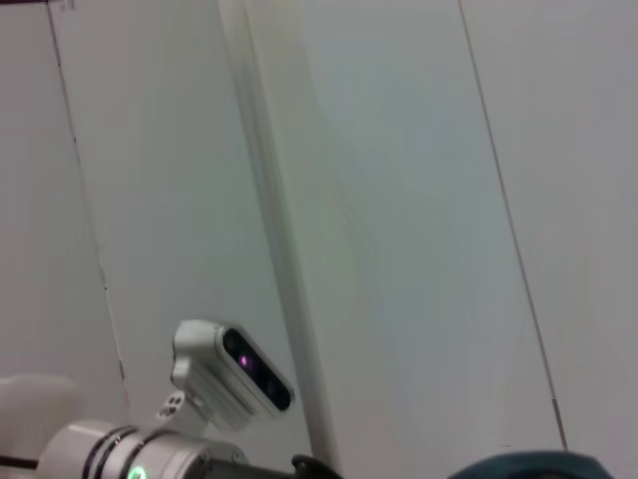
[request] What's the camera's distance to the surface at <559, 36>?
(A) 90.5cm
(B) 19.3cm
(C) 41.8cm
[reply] (C)
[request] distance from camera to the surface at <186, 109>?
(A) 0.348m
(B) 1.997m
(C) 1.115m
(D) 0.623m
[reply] (C)
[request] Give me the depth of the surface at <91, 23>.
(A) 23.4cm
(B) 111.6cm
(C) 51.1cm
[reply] (B)
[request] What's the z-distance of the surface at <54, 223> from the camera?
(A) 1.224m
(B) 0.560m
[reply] (A)
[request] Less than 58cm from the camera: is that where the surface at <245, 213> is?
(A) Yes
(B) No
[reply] (B)
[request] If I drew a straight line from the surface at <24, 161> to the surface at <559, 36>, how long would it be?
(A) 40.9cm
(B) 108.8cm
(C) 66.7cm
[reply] (B)
